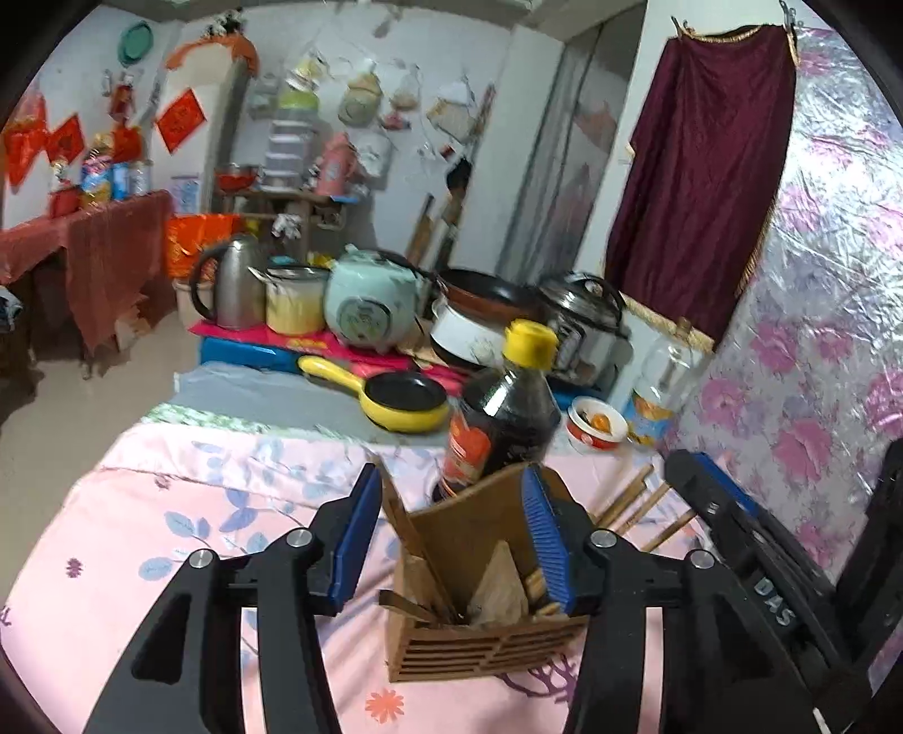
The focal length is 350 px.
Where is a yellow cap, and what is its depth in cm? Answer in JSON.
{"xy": [531, 345], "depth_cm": 21.7}
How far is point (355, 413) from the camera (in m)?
0.57
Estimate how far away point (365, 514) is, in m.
0.09
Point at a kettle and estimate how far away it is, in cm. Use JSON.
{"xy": [240, 296], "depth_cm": 69.8}
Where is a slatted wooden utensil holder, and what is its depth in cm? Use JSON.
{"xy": [459, 531], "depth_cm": 20.8}
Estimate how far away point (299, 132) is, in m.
1.34
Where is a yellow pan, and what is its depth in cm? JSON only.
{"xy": [399, 401], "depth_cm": 55.7}
